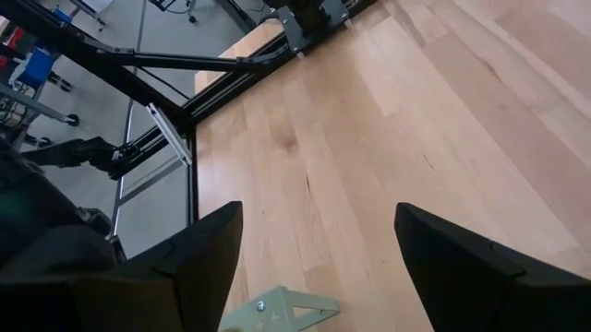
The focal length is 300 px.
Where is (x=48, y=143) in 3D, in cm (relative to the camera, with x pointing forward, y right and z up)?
(388.6, -321.9, 26.8)

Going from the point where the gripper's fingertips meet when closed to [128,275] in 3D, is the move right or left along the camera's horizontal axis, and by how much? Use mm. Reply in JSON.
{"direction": "left", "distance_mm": 42}

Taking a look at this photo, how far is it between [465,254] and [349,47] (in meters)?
0.526

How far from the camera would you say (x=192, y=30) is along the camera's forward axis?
3057 millimetres

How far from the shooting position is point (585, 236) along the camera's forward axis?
0.272 m

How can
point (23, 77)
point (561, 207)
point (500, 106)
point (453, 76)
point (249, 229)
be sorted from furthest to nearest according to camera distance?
point (23, 77)
point (249, 229)
point (453, 76)
point (500, 106)
point (561, 207)

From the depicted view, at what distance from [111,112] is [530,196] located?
379.1 centimetres

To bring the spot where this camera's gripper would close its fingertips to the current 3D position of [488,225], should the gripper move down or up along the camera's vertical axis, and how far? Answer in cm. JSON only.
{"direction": "down", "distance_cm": 4.7}

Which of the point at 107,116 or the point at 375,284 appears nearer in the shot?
the point at 375,284

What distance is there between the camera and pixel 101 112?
3456mm

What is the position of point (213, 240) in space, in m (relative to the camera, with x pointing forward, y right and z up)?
(0.077, -0.021, -0.020)

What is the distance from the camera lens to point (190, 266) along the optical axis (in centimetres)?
6.5

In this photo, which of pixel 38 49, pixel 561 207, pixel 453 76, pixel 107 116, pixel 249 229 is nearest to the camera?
pixel 561 207

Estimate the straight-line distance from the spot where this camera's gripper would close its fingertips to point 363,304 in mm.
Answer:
288

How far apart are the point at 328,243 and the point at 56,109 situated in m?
4.961

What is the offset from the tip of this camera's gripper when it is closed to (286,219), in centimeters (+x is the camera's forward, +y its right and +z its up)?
(34.5, -2.2, -6.6)

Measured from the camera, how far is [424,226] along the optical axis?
86 mm

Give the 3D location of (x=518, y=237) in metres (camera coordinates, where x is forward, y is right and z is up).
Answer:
(0.297, 0.225, -0.074)

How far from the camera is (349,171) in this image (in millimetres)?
431

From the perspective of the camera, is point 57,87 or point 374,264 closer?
point 374,264

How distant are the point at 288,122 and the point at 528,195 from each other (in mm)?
361

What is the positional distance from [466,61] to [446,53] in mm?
34

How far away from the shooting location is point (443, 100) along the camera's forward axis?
400 millimetres

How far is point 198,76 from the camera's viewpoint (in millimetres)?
766

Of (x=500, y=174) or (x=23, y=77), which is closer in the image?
(x=500, y=174)

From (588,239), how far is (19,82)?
4.969m

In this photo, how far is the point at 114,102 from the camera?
335.5 cm
